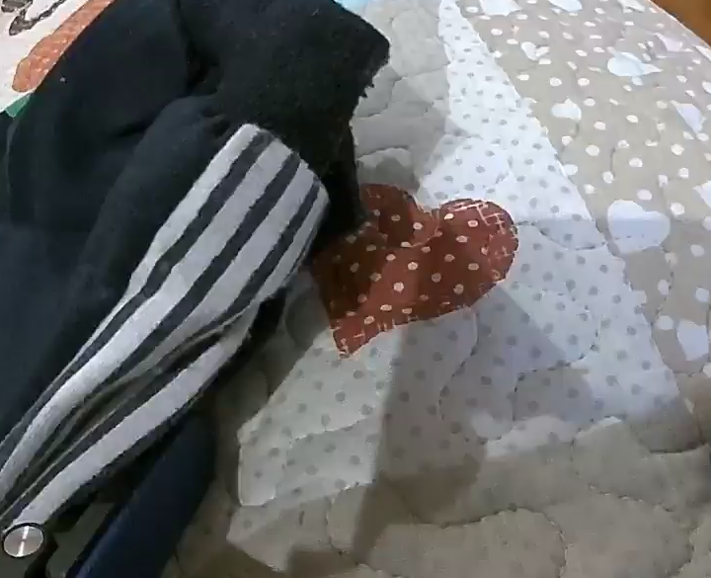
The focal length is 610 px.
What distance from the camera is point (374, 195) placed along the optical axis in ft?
0.468

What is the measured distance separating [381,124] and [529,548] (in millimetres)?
110

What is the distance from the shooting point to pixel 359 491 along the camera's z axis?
0.337 feet

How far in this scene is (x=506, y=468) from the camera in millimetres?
100

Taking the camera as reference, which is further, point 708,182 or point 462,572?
point 708,182

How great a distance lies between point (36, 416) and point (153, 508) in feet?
0.077

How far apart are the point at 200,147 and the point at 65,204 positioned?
59 millimetres

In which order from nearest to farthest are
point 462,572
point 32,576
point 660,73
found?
point 32,576 < point 462,572 < point 660,73

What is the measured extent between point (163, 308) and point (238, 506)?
0.131ft

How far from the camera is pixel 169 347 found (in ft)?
0.304

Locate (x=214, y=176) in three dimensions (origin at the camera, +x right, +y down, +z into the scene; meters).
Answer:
(-0.022, -0.017, 0.092)

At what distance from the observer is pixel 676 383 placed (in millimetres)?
101

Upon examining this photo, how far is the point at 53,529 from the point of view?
0.085m

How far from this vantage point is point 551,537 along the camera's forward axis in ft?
0.298

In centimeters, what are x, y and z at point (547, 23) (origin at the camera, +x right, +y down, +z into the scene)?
(6.0, -8.6, 17.5)

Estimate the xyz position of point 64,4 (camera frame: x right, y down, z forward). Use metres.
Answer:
(-0.164, -0.146, 0.276)

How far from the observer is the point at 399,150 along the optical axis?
0.149 metres

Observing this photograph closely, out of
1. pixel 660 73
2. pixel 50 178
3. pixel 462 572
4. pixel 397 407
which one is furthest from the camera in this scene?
pixel 660 73

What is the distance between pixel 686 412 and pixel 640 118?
0.280 ft

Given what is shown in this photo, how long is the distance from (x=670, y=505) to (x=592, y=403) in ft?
0.079

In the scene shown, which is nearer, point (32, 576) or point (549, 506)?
point (32, 576)

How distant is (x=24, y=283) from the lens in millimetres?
126
